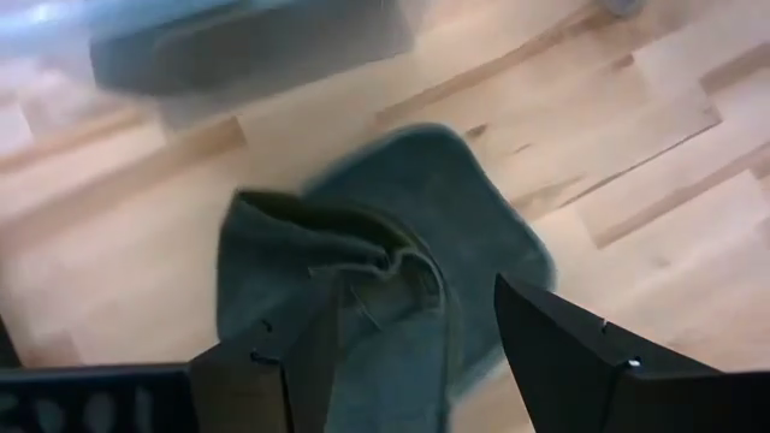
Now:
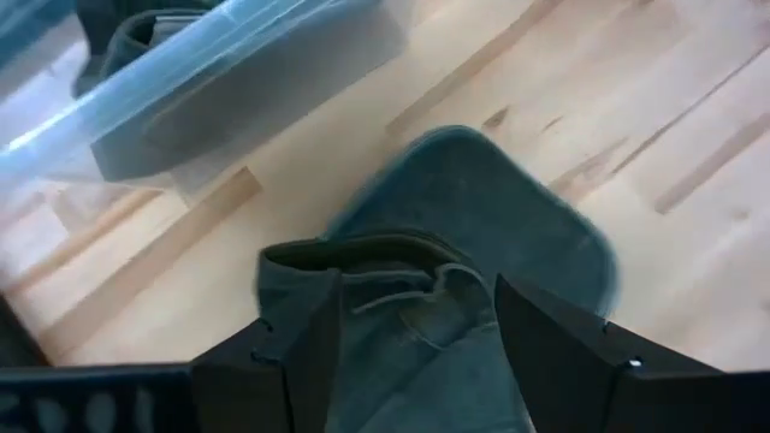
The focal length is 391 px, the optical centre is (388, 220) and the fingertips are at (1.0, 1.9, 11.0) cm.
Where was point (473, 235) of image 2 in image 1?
[434, 227]
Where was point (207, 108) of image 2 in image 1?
[218, 46]
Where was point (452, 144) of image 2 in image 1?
[435, 141]
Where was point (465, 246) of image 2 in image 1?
[425, 235]
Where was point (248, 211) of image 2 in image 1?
[227, 160]
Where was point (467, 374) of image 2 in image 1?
[403, 356]
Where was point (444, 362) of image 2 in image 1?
[382, 340]
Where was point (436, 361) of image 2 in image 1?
[374, 338]
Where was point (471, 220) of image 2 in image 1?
[434, 214]
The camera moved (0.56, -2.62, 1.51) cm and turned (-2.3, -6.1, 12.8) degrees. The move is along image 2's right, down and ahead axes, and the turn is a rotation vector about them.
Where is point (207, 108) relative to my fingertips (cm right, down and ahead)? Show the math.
Match in image 1: (218, 46)
Lens distortion: small
Without the rotation = (218, 46) rotated by (2.3, 6.1, -12.8) degrees = (228, 72)
Shift in y = 72 - 108 = -36 px
Pixels from centre = 72 - 220 = -148 px
Depth = (focal length * move down - pixels from centre * move ahead) / shift = (391 * (-2.62) - (-148) * 1.51) / (-36) = (-1024.42 - (-223.48)) / (-36) = -800.94 / (-36) = 22.2 cm
Right of the camera = (x - centre x) * depth / focal length = (207 - 388) * 22.2 / 391 = -10.3 cm
Down from the camera = (y - centre y) * depth / focal length = (108 - 220) * 22.2 / 391 = -6.4 cm
From the fingertips = (right, down, depth) - fingertips = (-10.3, -6.4, 22.2) - (1.0, 1.9, 11.0) = (-11.3, -8.3, 11.2) cm
Would closing now pinch that exact spot? no
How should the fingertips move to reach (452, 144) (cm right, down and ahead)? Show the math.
Match in image 1: (435, 141)
Lens distortion: small
Without the rotation = (435, 141) rotated by (2.3, 6.1, -12.8) degrees = (457, 110)
Shift in y = 110 - 144 = -34 px
Pixels from centre = 110 - 220 = -110 px
Depth = (focal length * move down - pixels from centre * move ahead) / shift = (391 * (-2.62) - (-110) * 1.51) / (-34) = (-1024.42 - (-166.1)) / (-34) = -858.32 / (-34) = 25.2 cm
Right of the camera = (x - centre x) * depth / focal length = (452 - 388) * 25.2 / 391 = 4.1 cm
Down from the camera = (y - centre y) * depth / focal length = (144 - 220) * 25.2 / 391 = -4.9 cm
From the fingertips = (right, down, depth) - fingertips = (4.1, -4.9, 25.2) - (1.0, 1.9, 11.0) = (3.1, -6.8, 14.2) cm
Would closing now pinch that exact spot? no
